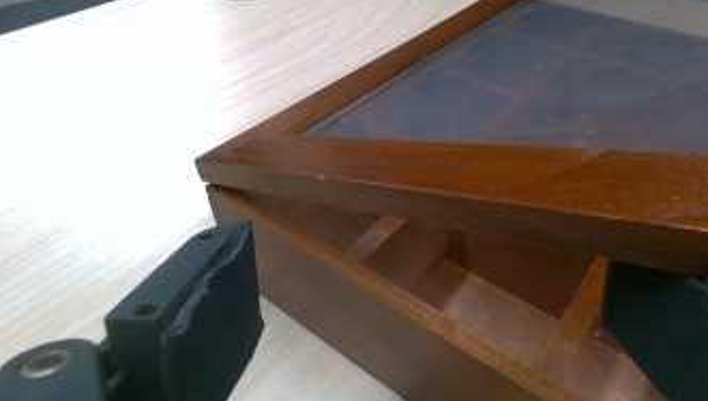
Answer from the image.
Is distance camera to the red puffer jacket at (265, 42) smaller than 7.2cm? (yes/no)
I don't see the red puffer jacket anywhere in the frame.
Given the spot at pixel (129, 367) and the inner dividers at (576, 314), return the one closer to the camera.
The spot at pixel (129, 367).
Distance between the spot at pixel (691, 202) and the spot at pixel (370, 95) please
16.6cm.
